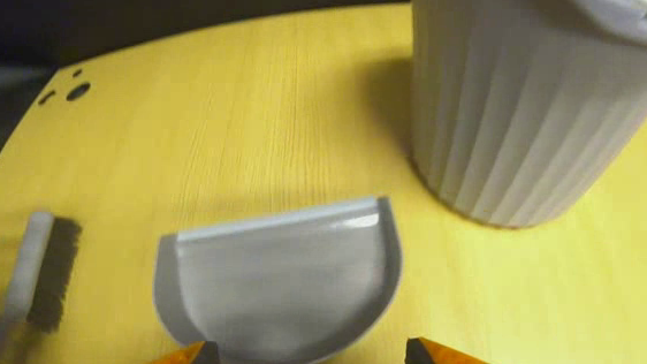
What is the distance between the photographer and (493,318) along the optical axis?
0.252 metres

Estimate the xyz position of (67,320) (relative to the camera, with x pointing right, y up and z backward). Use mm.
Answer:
(-245, -150, -268)

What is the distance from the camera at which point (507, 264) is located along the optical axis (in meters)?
0.280

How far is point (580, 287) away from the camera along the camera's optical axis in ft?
0.836

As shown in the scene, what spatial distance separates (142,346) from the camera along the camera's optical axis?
0.831 ft

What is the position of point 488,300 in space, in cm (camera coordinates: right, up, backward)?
(13.5, -10.6, -26.3)

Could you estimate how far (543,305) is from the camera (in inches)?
9.88

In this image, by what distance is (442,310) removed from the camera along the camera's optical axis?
262mm

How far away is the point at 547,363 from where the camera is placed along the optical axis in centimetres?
21.9

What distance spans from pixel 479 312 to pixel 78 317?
0.357 meters

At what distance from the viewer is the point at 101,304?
10.97 inches

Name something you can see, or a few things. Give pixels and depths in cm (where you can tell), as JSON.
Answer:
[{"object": "dustpan", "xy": [275, 287]}, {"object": "broom", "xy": [22, 303], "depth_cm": 23.7}, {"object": "white ribbed garbage bin", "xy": [535, 70]}]
